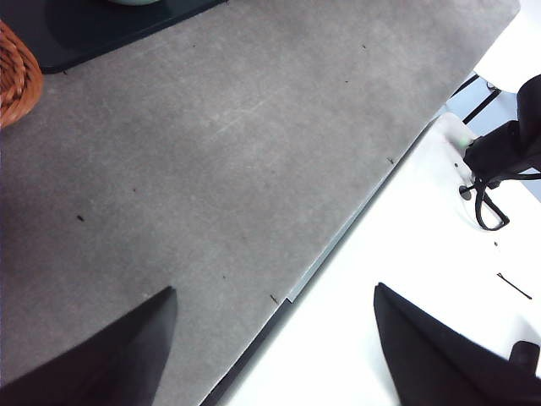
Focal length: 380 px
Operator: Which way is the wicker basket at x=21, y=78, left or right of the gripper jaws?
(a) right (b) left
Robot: (b) left
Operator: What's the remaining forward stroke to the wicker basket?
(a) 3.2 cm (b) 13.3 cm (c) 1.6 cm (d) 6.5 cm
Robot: (b) 13.3 cm
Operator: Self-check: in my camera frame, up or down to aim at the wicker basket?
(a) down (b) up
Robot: (b) up
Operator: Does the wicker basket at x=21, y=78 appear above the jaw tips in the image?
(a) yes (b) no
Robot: (a) yes
